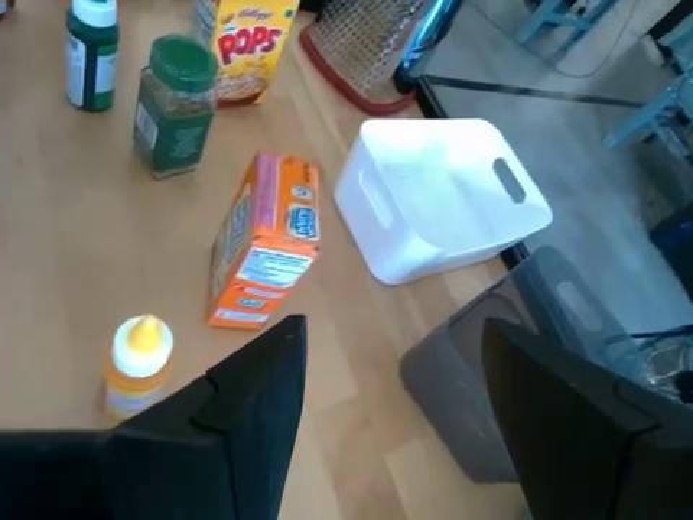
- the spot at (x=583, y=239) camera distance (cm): 218.2
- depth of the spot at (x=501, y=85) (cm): 259.8
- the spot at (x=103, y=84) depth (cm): 37.5
